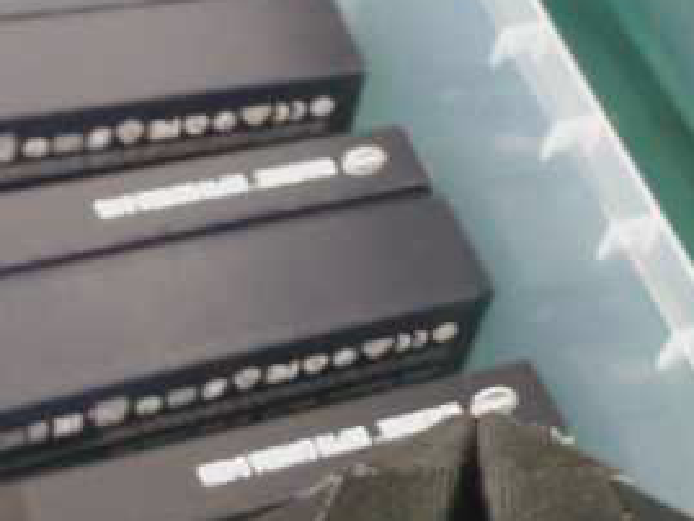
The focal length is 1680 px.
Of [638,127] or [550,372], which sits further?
[638,127]

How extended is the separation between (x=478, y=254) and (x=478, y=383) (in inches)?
1.79

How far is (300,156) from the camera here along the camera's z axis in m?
0.40

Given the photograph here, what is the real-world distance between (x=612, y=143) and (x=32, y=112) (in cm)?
13.5

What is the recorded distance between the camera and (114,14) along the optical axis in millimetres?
421

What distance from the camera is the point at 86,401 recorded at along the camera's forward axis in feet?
1.17

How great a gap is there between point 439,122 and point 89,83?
0.276 ft

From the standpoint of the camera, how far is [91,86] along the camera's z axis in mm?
405

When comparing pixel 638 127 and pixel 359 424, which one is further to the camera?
pixel 638 127

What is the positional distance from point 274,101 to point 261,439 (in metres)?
0.10

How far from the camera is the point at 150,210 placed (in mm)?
384

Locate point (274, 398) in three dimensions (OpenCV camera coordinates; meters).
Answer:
(-0.016, 0.031, 0.384)

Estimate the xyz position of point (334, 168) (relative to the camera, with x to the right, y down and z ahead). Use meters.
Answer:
(-0.003, -0.022, 0.402)

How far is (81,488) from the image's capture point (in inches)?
13.39

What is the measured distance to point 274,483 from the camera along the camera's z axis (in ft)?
1.13

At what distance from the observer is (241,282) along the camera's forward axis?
0.38m

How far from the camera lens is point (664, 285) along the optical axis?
34.4 centimetres

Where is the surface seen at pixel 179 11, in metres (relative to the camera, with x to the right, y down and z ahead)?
(-0.041, -0.061, 0.424)

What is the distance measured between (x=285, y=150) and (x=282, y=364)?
0.06m

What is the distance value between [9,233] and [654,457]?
14.8 centimetres
